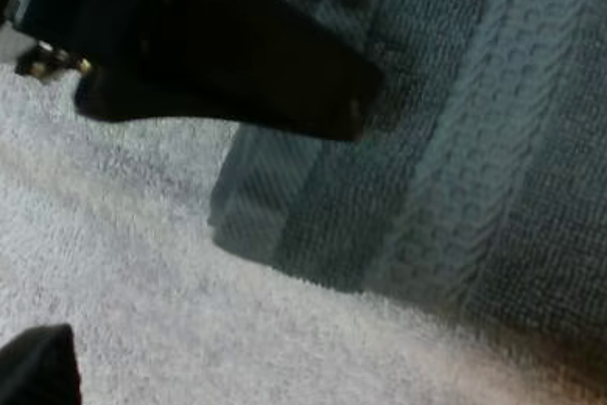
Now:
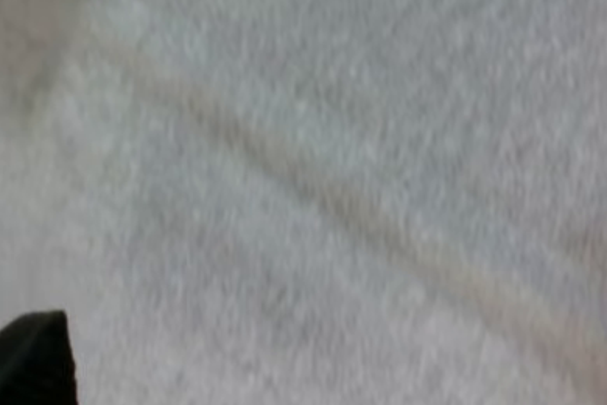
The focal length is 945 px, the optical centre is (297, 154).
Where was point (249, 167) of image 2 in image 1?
[8, 180]
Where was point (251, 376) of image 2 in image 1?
hidden
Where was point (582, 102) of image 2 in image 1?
hidden
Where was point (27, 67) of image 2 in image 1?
out of view
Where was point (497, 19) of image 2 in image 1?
hidden
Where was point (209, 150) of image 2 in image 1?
out of view
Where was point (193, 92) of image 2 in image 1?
out of view
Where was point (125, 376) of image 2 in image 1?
out of view
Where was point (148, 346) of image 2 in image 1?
out of view
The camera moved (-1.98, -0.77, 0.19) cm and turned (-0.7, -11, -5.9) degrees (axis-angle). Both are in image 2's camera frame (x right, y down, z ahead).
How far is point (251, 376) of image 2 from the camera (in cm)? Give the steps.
In image 1: hidden, so can't triangulate
Estimated depth ≈ 35.4 cm
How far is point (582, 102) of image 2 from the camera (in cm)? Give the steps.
In image 1: hidden, so can't triangulate
Estimated depth ≈ 29.8 cm
